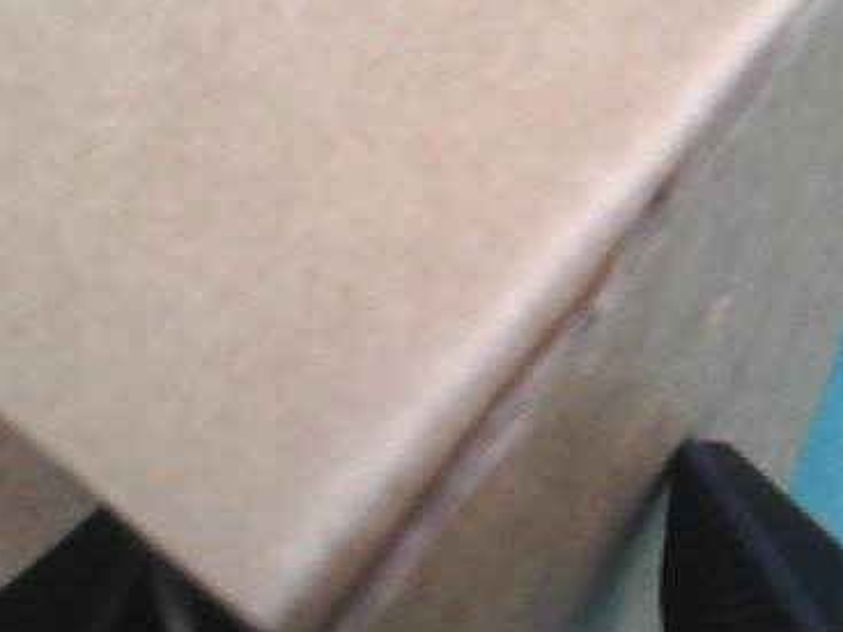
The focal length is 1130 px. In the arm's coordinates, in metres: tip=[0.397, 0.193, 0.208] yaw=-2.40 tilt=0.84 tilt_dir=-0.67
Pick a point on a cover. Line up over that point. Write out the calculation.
Cover: pixel (373, 67)
Where the gripper would land: (451, 519)
Error right in the picture ≈ 0.003 m
Error up in the picture ≈ 0.019 m
Picture right, in the arm's axes = (cos(yaw), sin(yaw)) = (cos(-2.40), sin(-2.40)) = (-0.737, -0.675)
Picture up, in the arm's axes = (-sin(yaw), cos(yaw)) = (0.675, -0.737)
Move = error right × picture right + error up × picture up = 0.003 × (-0.737, -0.675) + 0.019 × (0.675, -0.737) = (0.011, -0.016) m
New position = tip + move = (0.397, 0.193) + (0.011, -0.016) = (0.408, 0.177) m
Distance to move = √(0.011² + (-0.016)²) = 0.019 m
Already lined up (within 0.02 m)? 0.019 < 0.02, so yes
